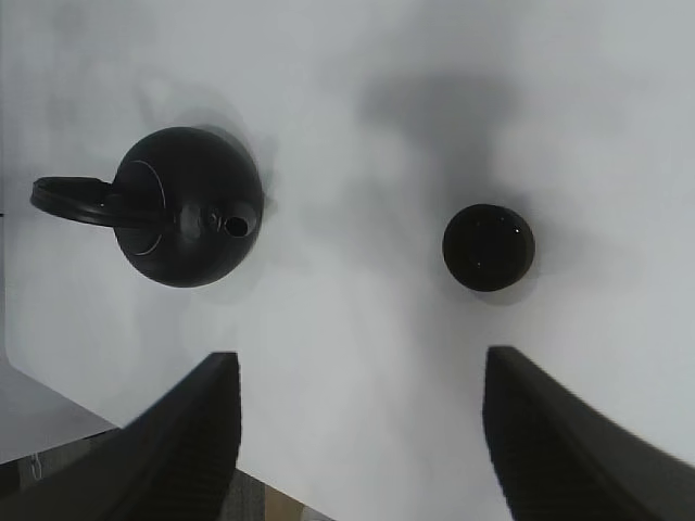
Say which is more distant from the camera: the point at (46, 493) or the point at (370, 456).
The point at (370, 456)

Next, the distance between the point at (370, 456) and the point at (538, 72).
27.9 centimeters

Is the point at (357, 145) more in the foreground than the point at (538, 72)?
No

